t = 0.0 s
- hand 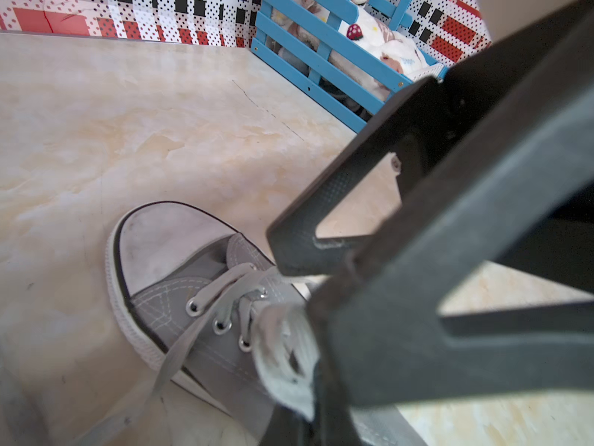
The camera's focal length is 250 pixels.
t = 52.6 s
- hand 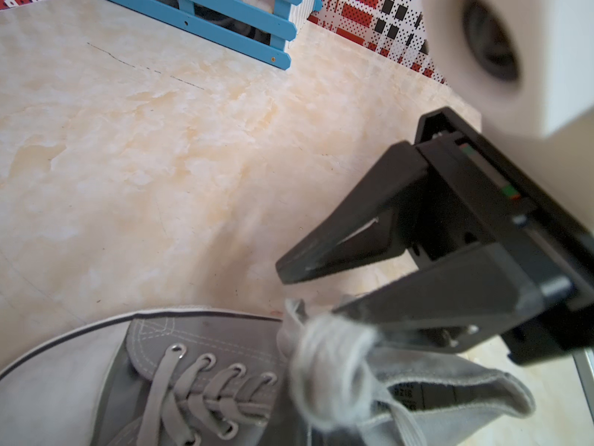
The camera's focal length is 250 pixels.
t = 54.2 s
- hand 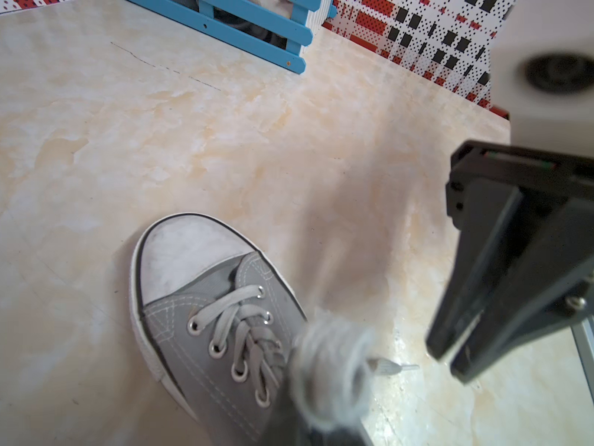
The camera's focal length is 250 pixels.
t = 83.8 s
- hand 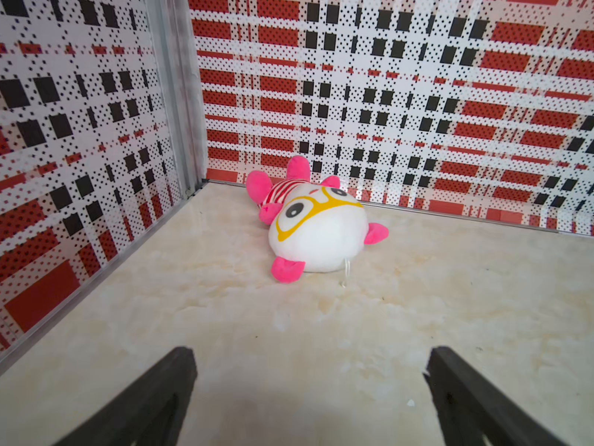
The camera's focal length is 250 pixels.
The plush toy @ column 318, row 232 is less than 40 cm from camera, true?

yes

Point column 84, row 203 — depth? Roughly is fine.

33 cm

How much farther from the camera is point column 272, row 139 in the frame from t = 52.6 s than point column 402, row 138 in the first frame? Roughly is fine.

21 cm

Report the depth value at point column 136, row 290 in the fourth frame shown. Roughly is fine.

28 cm

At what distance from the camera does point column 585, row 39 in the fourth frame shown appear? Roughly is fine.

34 cm

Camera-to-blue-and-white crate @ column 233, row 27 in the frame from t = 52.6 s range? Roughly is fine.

37 cm

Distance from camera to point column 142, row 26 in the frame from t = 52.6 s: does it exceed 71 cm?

no

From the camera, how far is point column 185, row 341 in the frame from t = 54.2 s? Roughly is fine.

13 cm

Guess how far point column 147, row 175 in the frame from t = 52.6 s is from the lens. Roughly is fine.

23 cm

